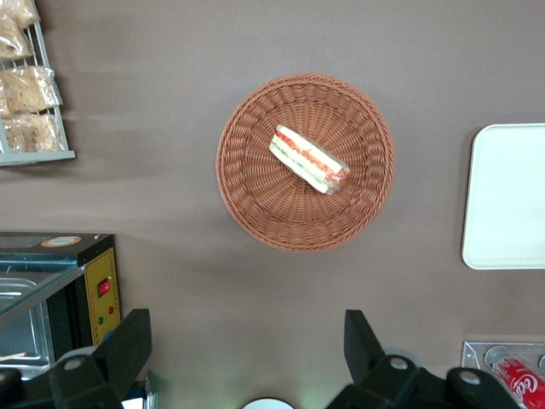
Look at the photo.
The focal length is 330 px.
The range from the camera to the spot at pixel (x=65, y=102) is 589 millimeters.
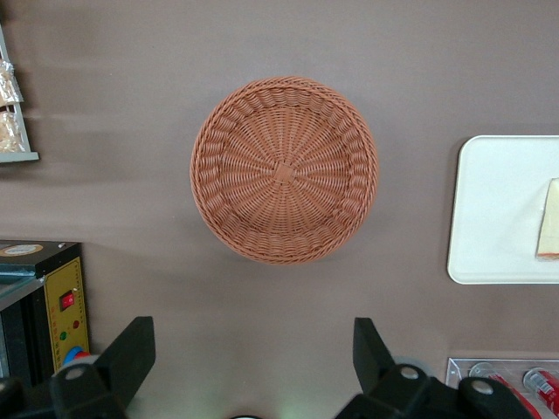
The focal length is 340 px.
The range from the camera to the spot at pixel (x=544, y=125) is 564 millimeters.
